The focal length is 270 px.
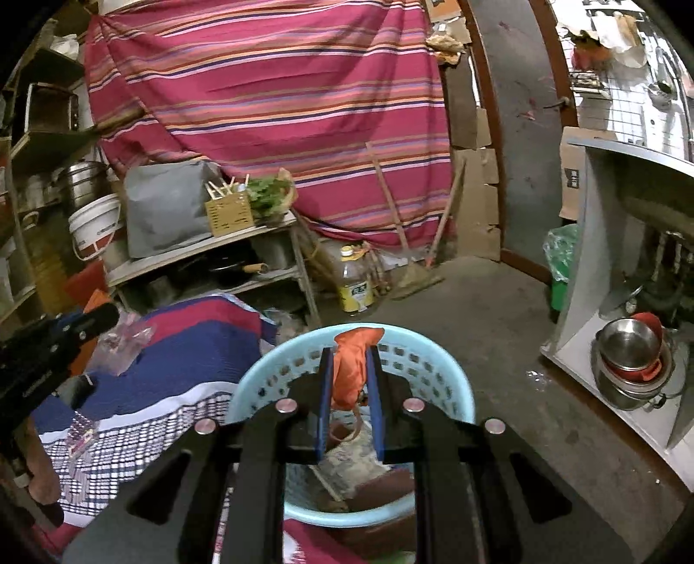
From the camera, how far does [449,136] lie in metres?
1.346

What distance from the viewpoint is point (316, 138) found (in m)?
1.139

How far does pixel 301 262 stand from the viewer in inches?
36.76

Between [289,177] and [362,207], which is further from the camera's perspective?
[362,207]

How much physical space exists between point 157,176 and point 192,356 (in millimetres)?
802

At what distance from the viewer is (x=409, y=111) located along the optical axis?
120.4 cm

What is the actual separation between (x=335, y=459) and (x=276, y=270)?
73.9cm

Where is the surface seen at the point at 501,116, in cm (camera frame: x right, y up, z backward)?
(83.4, 91.9, -105.9)

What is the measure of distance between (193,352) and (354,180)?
1.171 meters

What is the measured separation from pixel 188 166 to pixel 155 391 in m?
0.798

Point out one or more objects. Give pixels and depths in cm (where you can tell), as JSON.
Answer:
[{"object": "basket", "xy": [437, 368], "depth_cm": 28.4}, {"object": "oil bottle", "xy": [356, 282], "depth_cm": 120.2}, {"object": "small packet", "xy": [80, 434]}, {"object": "crumpled orange bag", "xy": [348, 368], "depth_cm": 11.6}, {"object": "clear wrapper", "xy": [123, 343]}]

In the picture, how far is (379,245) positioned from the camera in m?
1.429

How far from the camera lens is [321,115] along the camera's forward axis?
1093 millimetres

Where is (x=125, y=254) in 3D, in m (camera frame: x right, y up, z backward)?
(-1.010, 0.141, -0.892)

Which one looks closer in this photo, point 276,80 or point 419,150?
point 276,80

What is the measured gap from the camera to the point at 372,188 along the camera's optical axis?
1.333 metres

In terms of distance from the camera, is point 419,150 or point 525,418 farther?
point 419,150

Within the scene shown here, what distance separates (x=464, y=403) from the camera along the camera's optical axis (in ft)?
0.707
